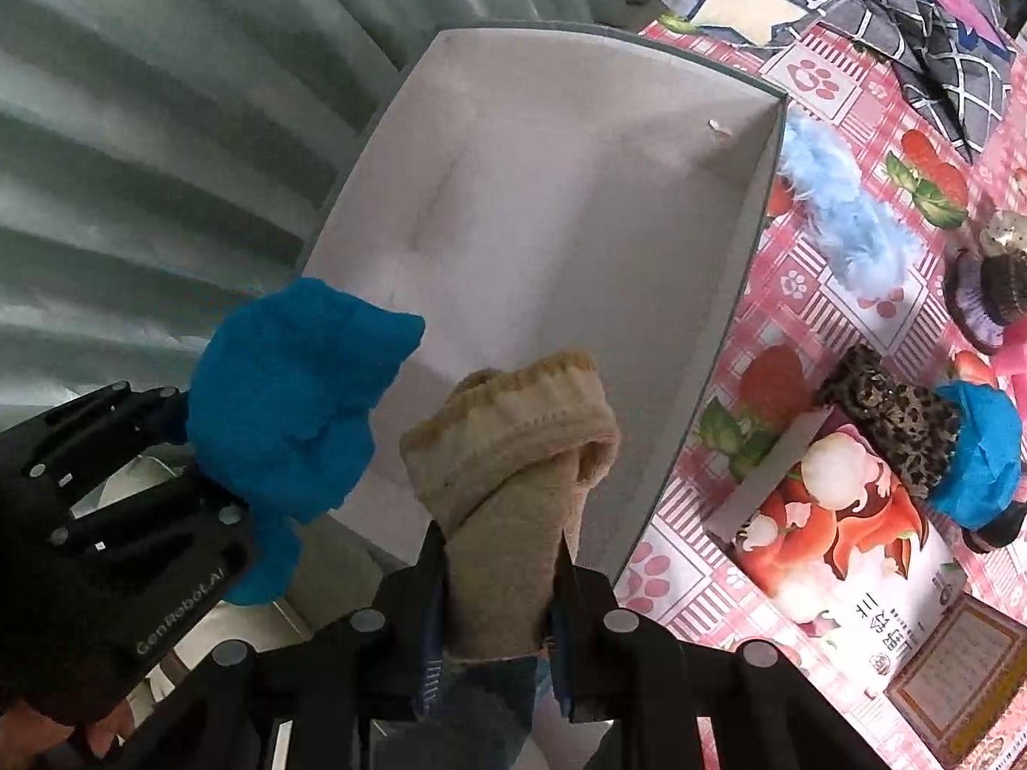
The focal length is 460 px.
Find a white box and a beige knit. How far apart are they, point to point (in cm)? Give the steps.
White box: at (549, 189), depth: about 27.2 cm
Beige knit: at (504, 466), depth: about 9.9 cm
Gap in the image plane: about 16.4 cm
Depth gap = 27.2 - 9.9 = 17.3 cm
Total distance = sqrt(gap in the image plane^2 + depth gap^2) = sqrt(16.4^2 + 17.3^2) = 23.8 cm
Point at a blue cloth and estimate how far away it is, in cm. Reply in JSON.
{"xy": [290, 376], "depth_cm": 11.7}
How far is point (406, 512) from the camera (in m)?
0.251
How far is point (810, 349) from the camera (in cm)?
22.8
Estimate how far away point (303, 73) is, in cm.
43.6
